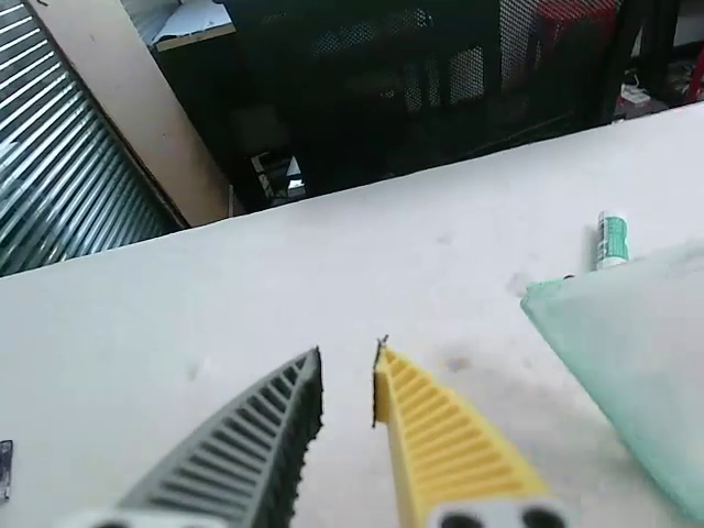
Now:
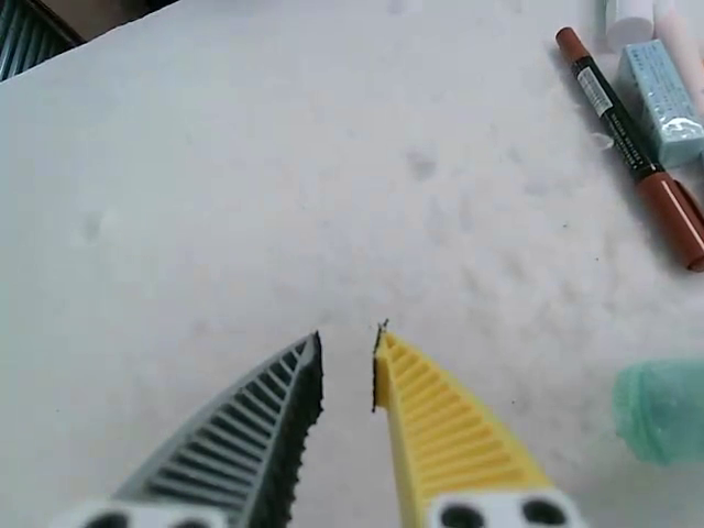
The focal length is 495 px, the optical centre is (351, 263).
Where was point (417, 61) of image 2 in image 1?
[458, 279]
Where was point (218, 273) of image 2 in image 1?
hidden
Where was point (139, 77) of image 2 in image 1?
[242, 257]
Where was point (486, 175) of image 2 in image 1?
[506, 377]
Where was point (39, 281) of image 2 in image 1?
[142, 408]
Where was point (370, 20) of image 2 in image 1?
[424, 243]
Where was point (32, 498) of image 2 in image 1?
out of view
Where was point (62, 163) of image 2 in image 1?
[173, 314]
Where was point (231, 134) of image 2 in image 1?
[310, 313]
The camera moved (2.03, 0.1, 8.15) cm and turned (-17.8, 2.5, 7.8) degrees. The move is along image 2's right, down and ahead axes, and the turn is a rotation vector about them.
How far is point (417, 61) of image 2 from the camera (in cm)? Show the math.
In image 1: (458, 279)
Lens distortion: small
Corrected for the turn = (458, 279) rotated by (17.8, -2.5, -7.8) degrees = (430, 108)
Parallax in y = 108 - 61 = 47 px
Pixels from centre = 108 - 263 = -155 px
Depth = (focal length · move down - pixels from centre · move ahead) / parallax = (495 · 0.1 - (-155) · 8.15) / 47 = (49.5 - (-1263.25)) / 47 = 1312.75 / 47 = 27.9 cm
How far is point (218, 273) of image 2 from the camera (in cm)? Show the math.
In image 1: hidden, so can't triangulate
Estimated depth ≈ 24.4 cm
